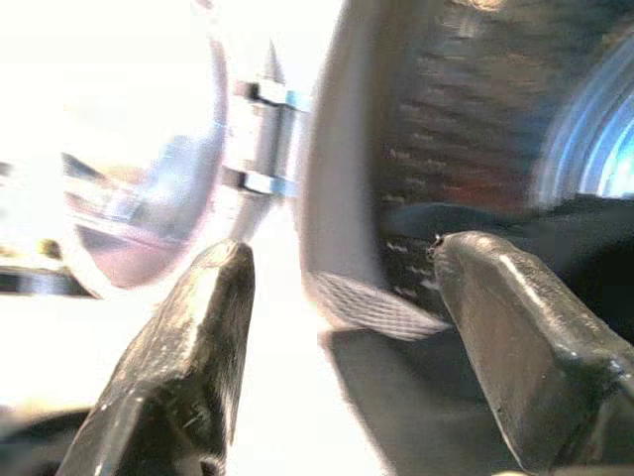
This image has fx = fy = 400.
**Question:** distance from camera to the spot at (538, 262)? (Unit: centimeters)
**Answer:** 7.3 cm

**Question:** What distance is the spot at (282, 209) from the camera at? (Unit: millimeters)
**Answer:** 345 mm

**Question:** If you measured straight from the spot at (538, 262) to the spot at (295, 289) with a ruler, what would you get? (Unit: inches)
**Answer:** 9.6 in

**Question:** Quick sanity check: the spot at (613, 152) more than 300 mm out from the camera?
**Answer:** yes

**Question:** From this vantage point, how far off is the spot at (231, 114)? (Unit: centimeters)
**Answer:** 35.8 cm

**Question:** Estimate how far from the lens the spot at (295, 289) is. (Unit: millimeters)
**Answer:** 306 mm

